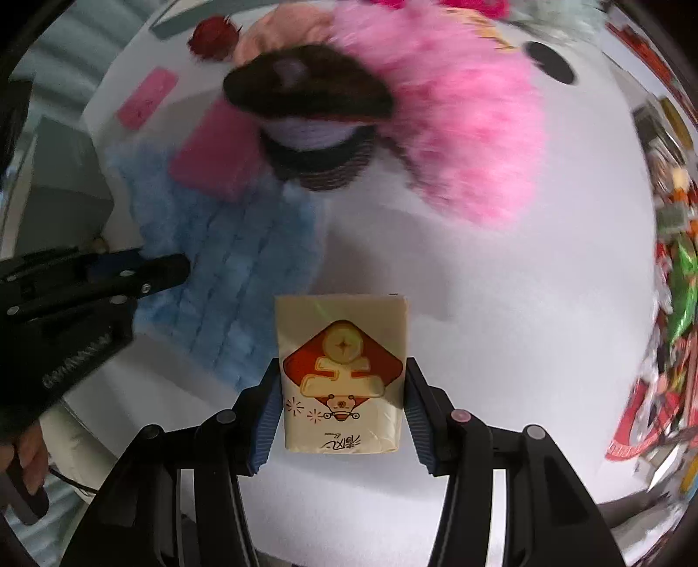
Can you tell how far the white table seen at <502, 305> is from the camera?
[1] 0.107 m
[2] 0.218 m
[1] 0.107 m

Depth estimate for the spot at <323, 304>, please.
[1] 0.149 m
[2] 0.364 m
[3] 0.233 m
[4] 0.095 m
[4] 0.095 m

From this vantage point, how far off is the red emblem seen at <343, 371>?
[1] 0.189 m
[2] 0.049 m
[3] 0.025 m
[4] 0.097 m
[4] 0.097 m

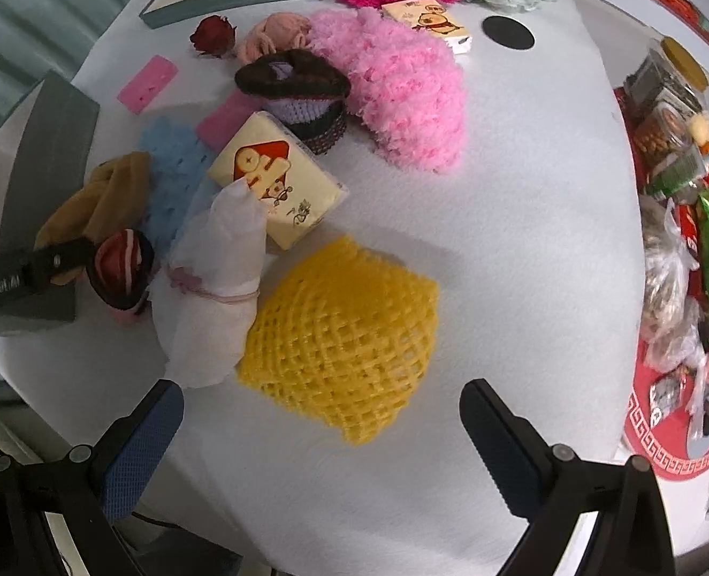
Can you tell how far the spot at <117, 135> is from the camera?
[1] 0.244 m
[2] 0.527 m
[1] 0.244 m

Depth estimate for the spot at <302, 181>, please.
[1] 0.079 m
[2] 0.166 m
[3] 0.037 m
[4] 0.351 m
[2] 0.166 m

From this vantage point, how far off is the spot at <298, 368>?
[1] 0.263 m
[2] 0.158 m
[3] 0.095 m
[2] 0.158 m

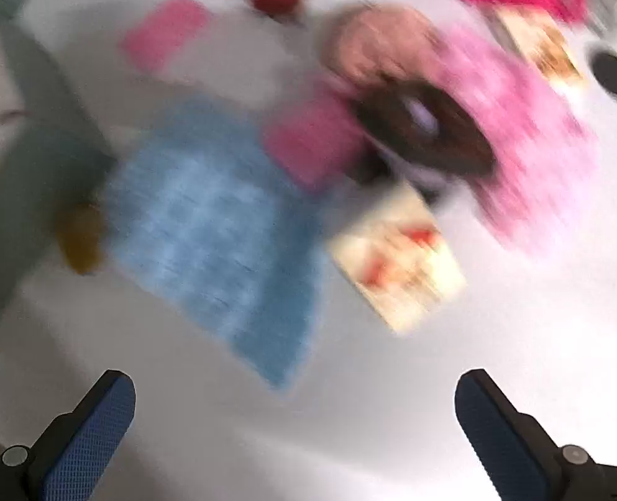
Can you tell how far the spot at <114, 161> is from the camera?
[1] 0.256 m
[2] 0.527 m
[1] 0.256 m

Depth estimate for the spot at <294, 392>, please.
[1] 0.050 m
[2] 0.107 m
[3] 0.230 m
[3] 0.230 m

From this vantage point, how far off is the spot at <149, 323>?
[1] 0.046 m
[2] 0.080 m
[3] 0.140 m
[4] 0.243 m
[4] 0.243 m

